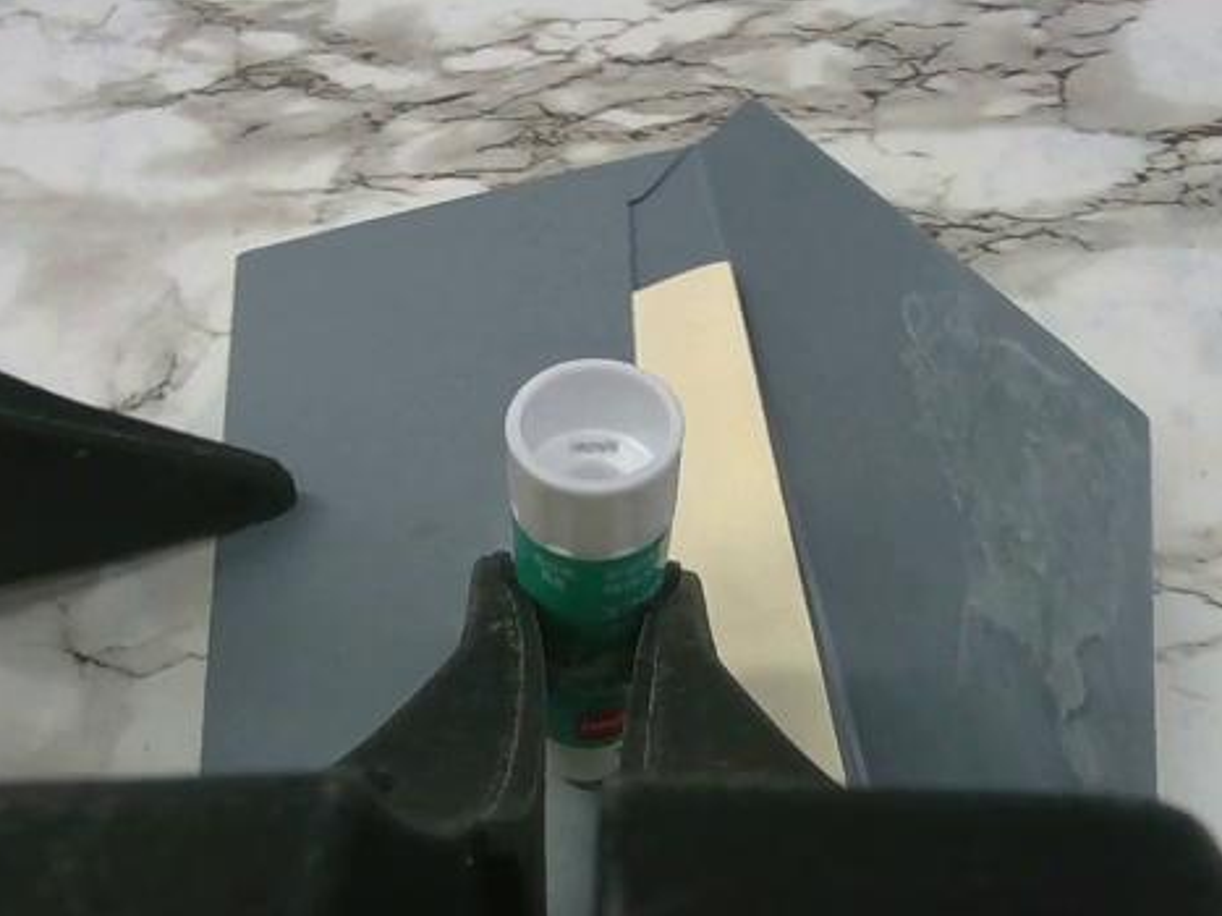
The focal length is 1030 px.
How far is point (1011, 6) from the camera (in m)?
0.243
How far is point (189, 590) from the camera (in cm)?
19.6
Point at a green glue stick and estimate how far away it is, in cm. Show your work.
Location: (595, 430)
Edges: (516, 570), (663, 570)
Apparent size = 663 - 516 = 147 px
True size ≈ 1.7 cm
Depth = focal length × true size / apparent size = 1030 × 1.7 / 147 = 11.9 cm
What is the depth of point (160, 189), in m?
0.258
